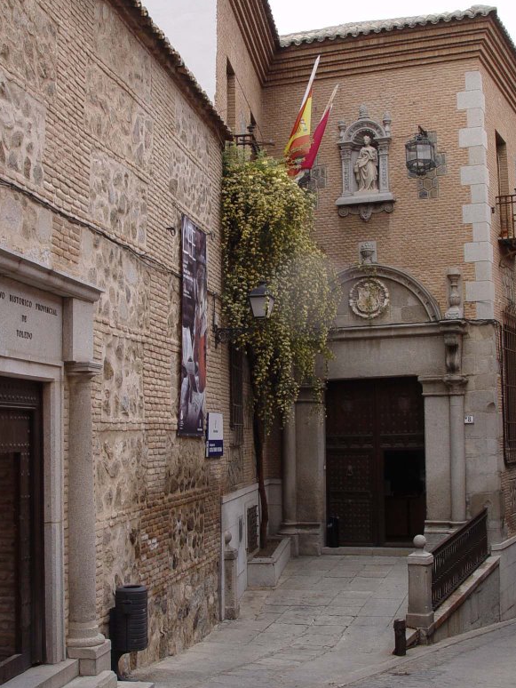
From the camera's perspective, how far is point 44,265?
7.51 meters

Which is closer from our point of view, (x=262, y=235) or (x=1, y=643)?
(x=1, y=643)

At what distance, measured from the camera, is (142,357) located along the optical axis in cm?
983

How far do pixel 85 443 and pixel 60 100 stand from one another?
2.85 m

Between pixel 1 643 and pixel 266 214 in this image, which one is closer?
pixel 1 643

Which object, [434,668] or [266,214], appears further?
[266,214]

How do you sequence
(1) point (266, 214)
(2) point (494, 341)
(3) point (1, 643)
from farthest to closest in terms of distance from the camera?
1. (2) point (494, 341)
2. (1) point (266, 214)
3. (3) point (1, 643)

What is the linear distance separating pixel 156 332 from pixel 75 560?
2.96 metres

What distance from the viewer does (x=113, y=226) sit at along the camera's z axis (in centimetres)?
908

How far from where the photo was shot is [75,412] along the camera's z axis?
321 inches

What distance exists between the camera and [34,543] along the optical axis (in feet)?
25.5

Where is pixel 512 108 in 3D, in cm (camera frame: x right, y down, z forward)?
(494, -457, 1871)

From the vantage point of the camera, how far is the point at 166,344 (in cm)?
1055

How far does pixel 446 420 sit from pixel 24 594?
32.4 ft

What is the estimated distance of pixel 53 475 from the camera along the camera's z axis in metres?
7.85

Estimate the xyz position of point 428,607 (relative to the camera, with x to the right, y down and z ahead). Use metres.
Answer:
(2.06, 3.18, 11.81)

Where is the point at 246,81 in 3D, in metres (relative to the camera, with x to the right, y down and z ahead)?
(-0.19, -4.35, 16.04)

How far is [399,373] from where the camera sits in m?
16.5

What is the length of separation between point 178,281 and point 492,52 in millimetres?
9022

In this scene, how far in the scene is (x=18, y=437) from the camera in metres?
7.54

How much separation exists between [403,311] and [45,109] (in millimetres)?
9839

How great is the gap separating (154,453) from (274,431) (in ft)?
23.4

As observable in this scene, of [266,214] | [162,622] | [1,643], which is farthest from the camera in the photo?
[266,214]
